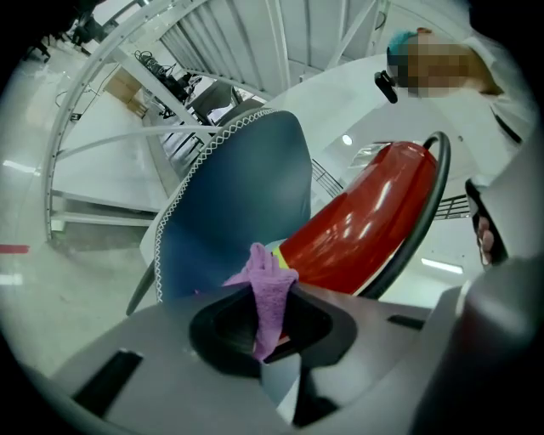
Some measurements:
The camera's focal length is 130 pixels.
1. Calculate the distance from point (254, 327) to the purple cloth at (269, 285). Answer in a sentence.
That's roughly 4.5 cm.
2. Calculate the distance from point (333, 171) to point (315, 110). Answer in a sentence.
That's roughly 624.9 cm.
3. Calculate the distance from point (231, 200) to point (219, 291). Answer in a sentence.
That's roughly 21.0 cm.
